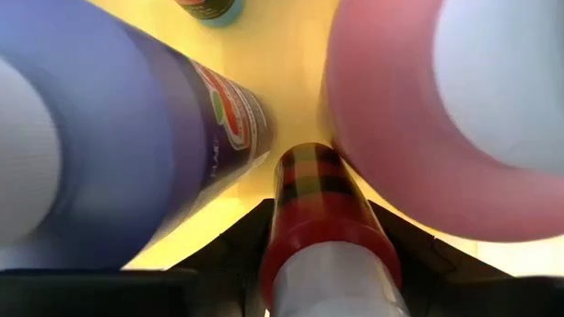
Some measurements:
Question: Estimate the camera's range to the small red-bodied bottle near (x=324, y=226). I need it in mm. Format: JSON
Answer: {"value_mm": 65}

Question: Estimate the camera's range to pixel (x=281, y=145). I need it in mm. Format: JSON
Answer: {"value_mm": 180}

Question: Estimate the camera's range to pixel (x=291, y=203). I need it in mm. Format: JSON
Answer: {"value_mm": 79}

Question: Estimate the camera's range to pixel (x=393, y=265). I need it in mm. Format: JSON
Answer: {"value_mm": 65}

